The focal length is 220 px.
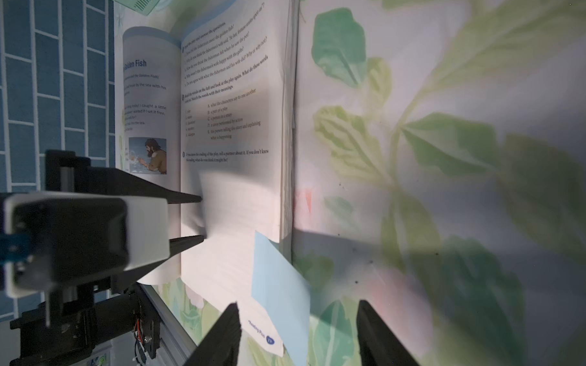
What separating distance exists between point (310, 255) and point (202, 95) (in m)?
0.18

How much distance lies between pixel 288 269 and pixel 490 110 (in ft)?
0.43

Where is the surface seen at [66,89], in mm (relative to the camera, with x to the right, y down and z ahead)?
(-526, -202, 494)

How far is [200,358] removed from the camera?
6.4cm

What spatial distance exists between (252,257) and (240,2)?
19.8cm

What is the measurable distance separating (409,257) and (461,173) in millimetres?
43

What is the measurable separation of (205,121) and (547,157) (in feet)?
0.74

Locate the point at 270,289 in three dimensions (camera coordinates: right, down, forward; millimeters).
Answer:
(-17, 75, 163)

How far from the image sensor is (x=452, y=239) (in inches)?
3.78

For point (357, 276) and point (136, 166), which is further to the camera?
point (136, 166)

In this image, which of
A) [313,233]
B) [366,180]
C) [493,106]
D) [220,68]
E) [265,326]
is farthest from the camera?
[220,68]

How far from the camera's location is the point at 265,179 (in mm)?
161

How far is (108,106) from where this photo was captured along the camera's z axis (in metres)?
0.55

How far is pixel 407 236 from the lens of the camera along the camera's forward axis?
10.7 cm

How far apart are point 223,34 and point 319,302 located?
221mm

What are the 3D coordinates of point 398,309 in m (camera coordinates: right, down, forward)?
(0.053, 0.059, 0.110)

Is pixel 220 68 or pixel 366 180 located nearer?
pixel 366 180

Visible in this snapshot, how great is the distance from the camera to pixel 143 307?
364 mm

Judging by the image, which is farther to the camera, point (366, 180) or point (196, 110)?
point (196, 110)

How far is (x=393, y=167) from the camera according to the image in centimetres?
11.1

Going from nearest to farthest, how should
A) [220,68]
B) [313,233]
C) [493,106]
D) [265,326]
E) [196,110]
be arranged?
[493,106], [313,233], [265,326], [220,68], [196,110]

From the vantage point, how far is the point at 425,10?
0.331 feet

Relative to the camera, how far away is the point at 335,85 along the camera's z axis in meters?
0.13
